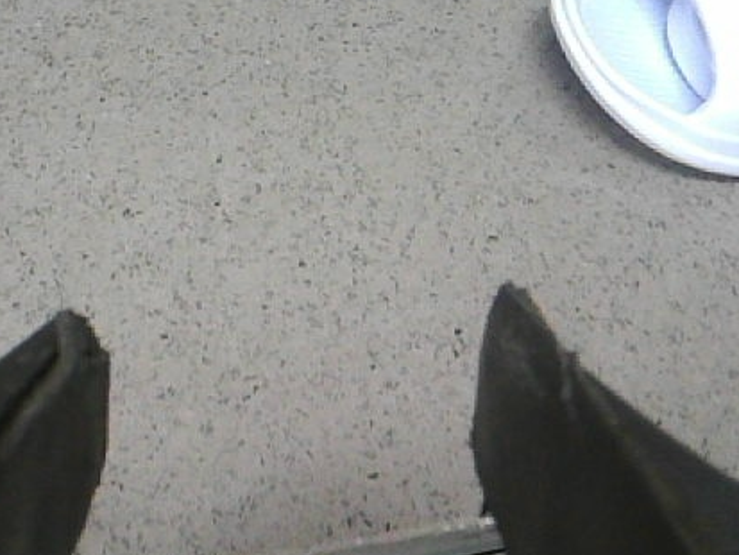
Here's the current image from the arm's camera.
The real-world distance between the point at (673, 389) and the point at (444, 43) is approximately 16.6 cm.
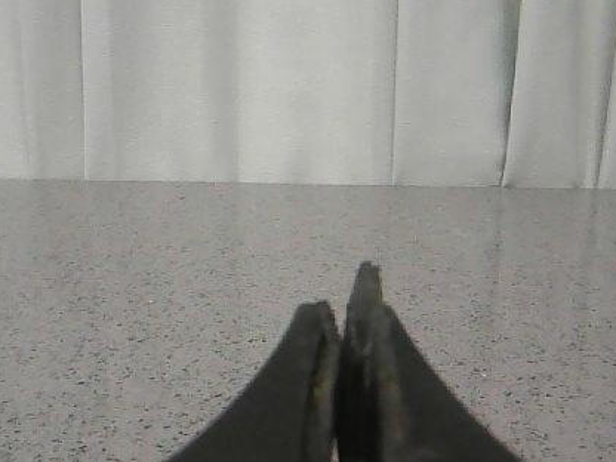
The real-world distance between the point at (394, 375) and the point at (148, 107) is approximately 68.5 cm.
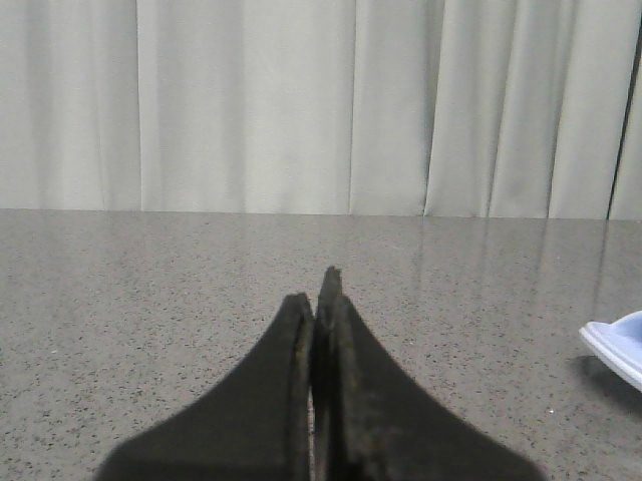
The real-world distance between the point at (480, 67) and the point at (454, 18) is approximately 8.0 cm.
